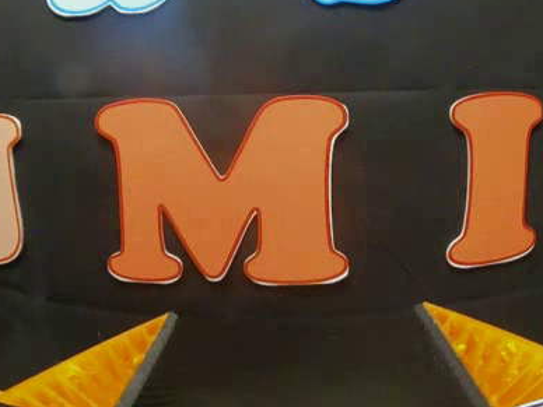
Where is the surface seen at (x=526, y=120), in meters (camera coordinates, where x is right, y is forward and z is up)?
(0.402, 0.604, 0.129)

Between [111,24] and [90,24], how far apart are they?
0.122 feet

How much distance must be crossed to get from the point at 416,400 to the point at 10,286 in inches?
29.97

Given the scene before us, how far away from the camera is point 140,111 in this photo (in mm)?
614

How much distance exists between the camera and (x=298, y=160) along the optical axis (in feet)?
2.03

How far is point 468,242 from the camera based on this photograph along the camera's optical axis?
64.2 centimetres

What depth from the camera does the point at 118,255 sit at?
66.1 cm

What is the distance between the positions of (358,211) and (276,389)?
0.39 m

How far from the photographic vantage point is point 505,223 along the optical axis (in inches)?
25.02

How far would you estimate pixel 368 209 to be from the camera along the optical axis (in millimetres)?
636

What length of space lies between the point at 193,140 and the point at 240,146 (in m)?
0.07

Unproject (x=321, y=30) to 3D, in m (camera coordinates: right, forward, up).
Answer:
(0.072, 0.590, 0.281)

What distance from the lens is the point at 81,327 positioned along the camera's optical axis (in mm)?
732

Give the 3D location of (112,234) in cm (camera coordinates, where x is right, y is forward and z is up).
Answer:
(-24.5, 66.2, -6.2)

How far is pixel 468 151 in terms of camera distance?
616 millimetres

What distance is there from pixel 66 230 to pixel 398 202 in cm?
51.6

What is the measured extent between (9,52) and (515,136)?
2.749ft

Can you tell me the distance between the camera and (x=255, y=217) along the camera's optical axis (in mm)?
641
